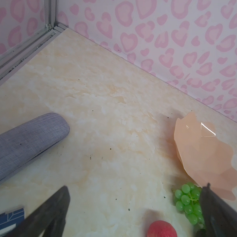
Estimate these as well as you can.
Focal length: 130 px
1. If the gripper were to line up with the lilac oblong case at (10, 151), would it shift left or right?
That's left.
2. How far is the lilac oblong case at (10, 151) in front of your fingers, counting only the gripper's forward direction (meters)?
Still 0.106 meters.
